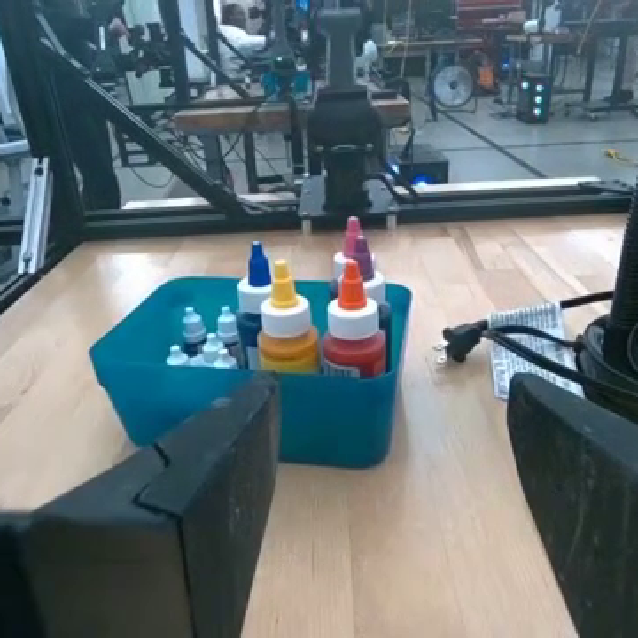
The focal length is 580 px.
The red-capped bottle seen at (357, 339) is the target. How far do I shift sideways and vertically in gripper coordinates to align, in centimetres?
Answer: left by 0.3, down by 5.7
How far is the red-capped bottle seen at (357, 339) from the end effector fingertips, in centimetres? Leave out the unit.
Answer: 18.7
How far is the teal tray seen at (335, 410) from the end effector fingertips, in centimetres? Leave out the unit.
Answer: 19.2
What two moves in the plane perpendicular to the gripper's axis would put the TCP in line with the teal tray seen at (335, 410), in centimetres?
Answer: left by 1.4, down by 9.3
